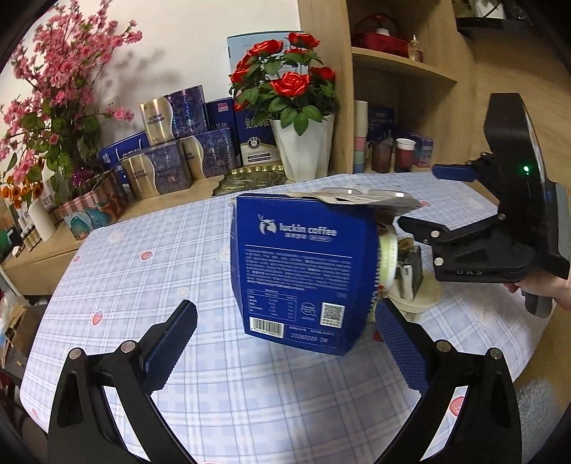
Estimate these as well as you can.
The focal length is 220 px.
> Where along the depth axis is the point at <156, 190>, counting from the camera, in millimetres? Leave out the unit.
651
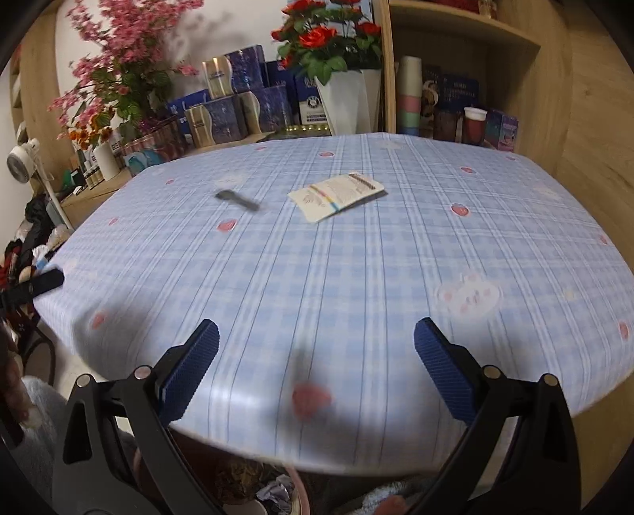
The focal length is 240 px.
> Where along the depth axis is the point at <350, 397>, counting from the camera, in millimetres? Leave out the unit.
134
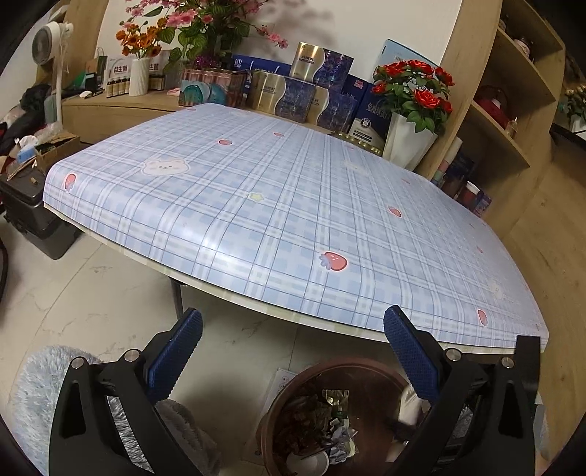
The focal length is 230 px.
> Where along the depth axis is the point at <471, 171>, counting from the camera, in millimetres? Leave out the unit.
830
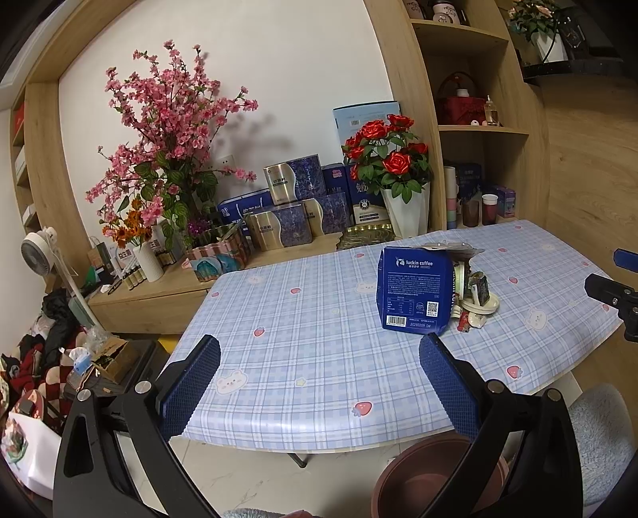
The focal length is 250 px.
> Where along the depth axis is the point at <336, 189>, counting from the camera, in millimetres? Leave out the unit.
963
